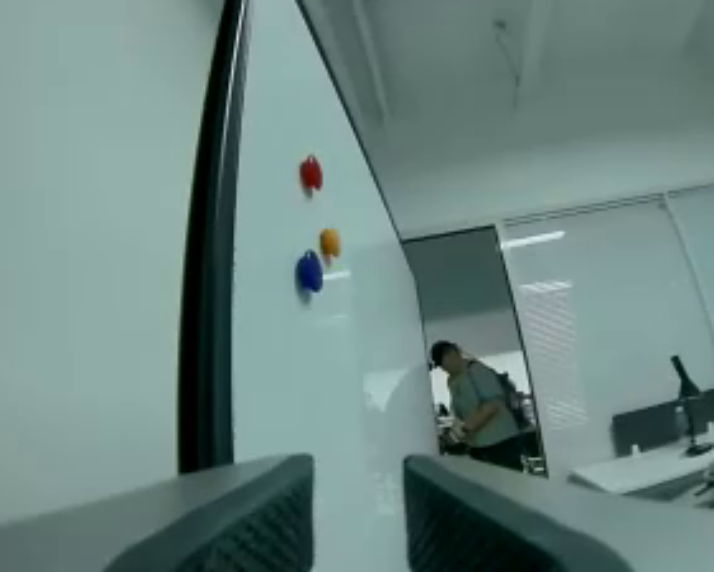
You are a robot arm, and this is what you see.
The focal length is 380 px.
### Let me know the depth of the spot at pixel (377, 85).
Depth: 222.5cm.

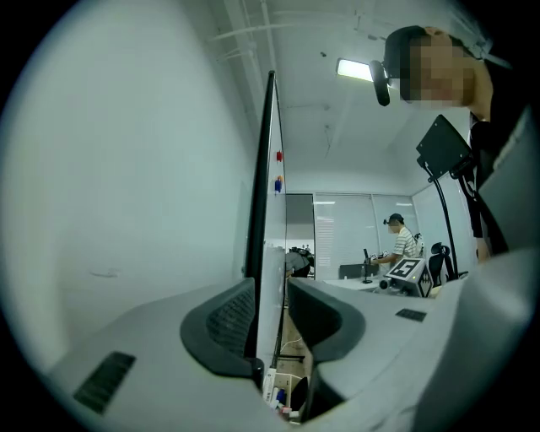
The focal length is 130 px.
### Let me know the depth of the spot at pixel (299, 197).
Depth: 227.3cm.

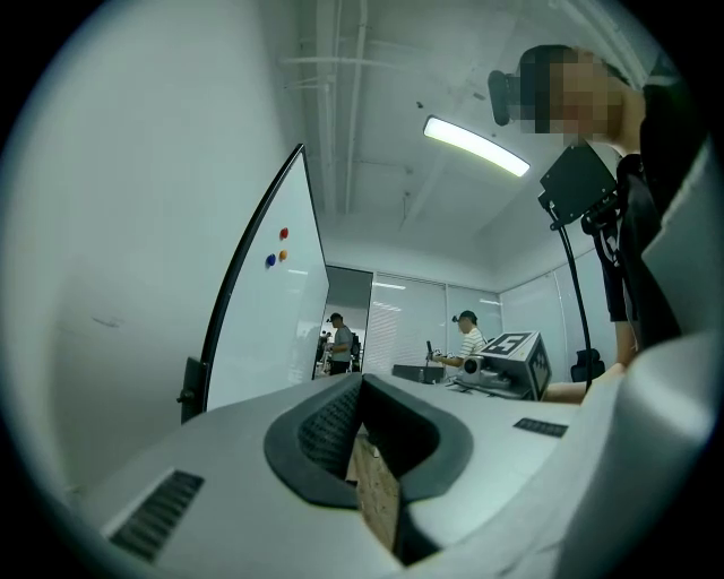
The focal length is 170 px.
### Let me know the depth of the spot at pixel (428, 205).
Depth: 247.0cm.

